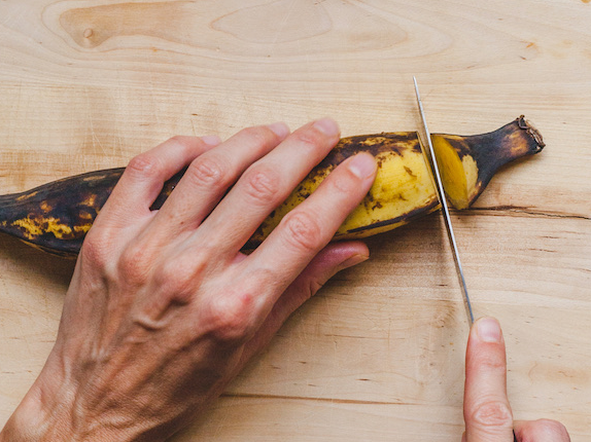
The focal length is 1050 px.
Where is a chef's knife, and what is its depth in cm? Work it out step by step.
Location: (442, 198)
Endpoints: (412, 77), (472, 322)
Span in the image = sqrt((472 - 412)**2 + (322 - 77)**2) = 252 px
Actual span ~ 12.5 cm
Depth = focal length * actual span / span in the image = 1050 * 12.5 / 252 = 52.1 cm
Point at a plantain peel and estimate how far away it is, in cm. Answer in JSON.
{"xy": [377, 210], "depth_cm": 49.7}
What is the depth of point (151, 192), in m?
0.49
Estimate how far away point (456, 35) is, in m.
0.53
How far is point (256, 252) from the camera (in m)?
0.48
